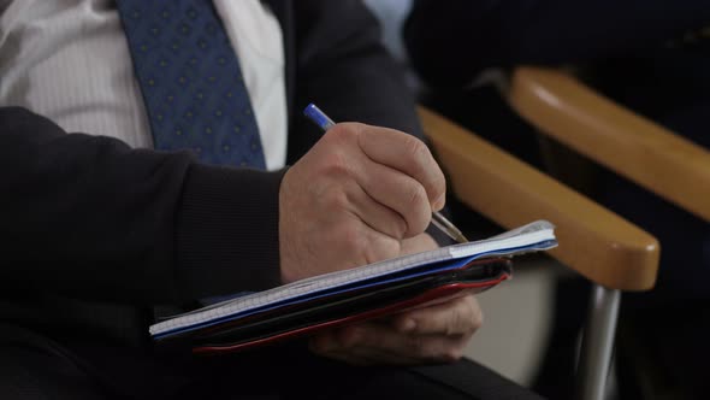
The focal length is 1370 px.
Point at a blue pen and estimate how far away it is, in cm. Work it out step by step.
Pixel: (436, 215)
Edge pixels: (306, 106), (465, 242)
Span in pixels = sqrt((465 - 306)**2 + (242 - 106)**2) = 209 px
Physical span ~ 13.0 cm
Distance from the camera = focal length * physical span / span in pixels = 1370 * 13.0 / 209 = 85.2 cm
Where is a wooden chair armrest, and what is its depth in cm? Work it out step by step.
Pixel: (549, 201)
Edge pixels: (419, 115), (655, 278)
Span in pixels = sqrt((655 - 419)**2 + (278 - 115)**2) = 287 px
Physical span ~ 21.5 cm
Distance from the camera = focal length * physical span / span in pixels = 1370 * 21.5 / 287 = 102.6 cm
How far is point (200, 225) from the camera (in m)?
0.837
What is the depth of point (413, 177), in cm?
80.2
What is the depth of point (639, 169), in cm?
110.9
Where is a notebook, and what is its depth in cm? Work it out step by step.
Pixel: (351, 293)
Edge pixels: (157, 340), (554, 242)
Span in pixels = sqrt((554 - 157)**2 + (340 - 242)**2) = 409 px
Physical span ~ 23.3 cm
Distance from the camera = focal length * physical span / span in pixels = 1370 * 23.3 / 409 = 78.0 cm
